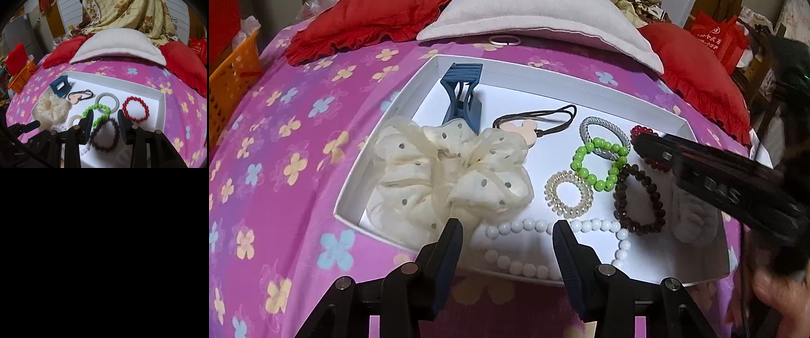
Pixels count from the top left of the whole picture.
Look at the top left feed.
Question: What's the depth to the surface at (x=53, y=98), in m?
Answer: Around 0.197 metres.

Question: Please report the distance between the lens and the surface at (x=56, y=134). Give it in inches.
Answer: I'd estimate 2.4 inches.

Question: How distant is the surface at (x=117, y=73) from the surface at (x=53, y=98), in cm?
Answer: Roughly 21.7 centimetres in a straight line.

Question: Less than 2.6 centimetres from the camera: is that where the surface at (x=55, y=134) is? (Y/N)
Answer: N

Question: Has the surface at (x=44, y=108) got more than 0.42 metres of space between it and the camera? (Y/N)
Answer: N

